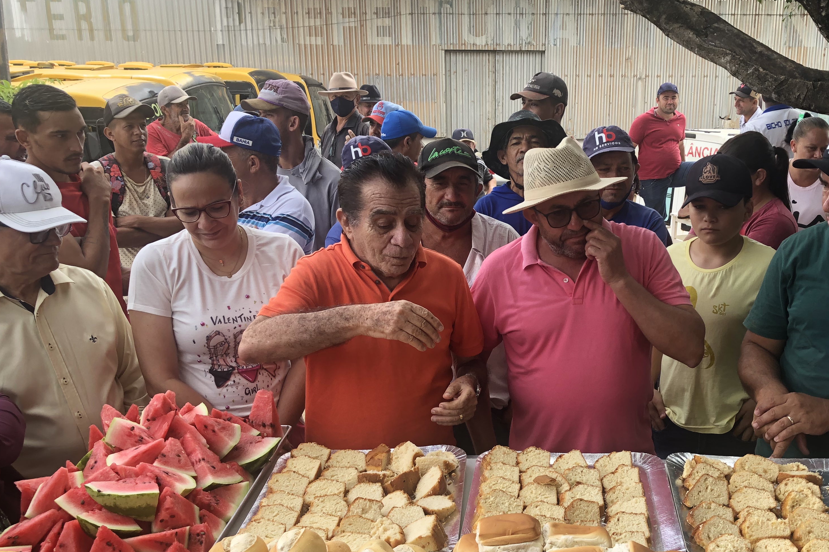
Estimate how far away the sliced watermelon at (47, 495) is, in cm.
258.6
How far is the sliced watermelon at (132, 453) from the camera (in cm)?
263.9
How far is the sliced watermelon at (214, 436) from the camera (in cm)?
291.4
